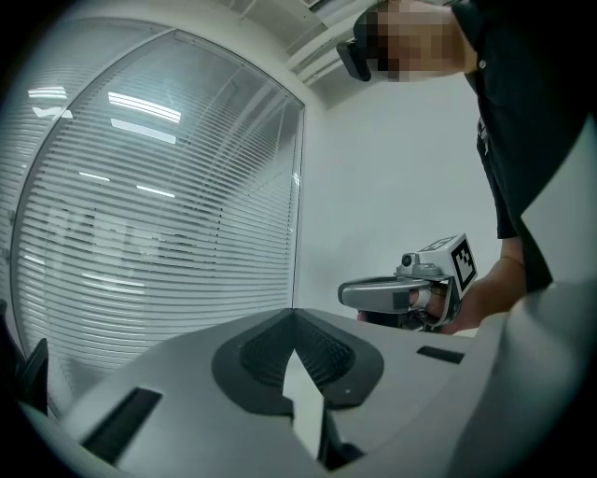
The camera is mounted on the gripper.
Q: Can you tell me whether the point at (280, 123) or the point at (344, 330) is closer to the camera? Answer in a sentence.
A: Between the point at (280, 123) and the point at (344, 330), the one closer to the camera is the point at (344, 330).
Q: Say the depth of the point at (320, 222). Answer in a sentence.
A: The distance between the lens and the point at (320, 222) is 760 mm.
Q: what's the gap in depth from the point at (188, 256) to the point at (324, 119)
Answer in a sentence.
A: The depth offset of the point at (324, 119) relative to the point at (188, 256) is 645 mm.
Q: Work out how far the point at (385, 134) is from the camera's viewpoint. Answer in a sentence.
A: The point at (385, 134) appears at a camera distance of 692 mm.
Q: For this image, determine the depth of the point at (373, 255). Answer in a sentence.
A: The camera sees the point at (373, 255) at a depth of 651 mm.
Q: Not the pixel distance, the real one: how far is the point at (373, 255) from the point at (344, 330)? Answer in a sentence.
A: The direct distance between the point at (373, 255) and the point at (344, 330) works out to 684 mm.
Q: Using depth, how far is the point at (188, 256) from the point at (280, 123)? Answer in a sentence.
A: The vector from the point at (188, 256) to the point at (280, 123) has a length of 866 mm.
